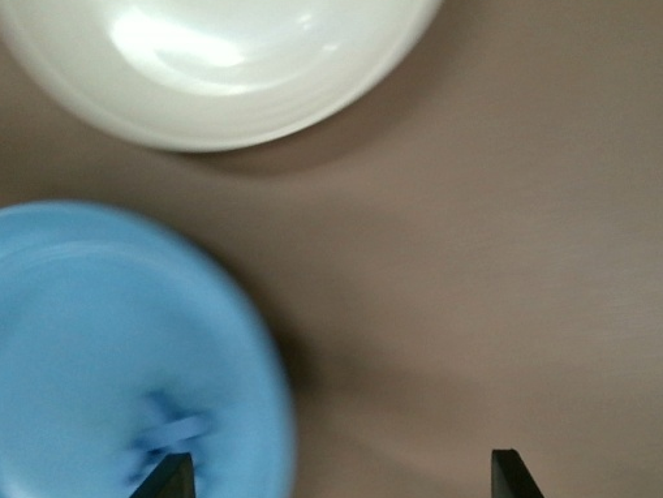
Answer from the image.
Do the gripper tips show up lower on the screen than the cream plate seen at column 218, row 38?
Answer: Yes.
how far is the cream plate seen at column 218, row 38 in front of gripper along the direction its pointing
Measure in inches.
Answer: 3.6in.
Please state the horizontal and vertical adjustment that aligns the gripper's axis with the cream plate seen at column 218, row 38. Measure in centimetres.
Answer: 6.3cm left and 16.1cm up.
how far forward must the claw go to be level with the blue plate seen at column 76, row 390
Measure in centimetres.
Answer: 8.3cm.
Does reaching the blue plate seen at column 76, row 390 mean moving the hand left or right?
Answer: Left.
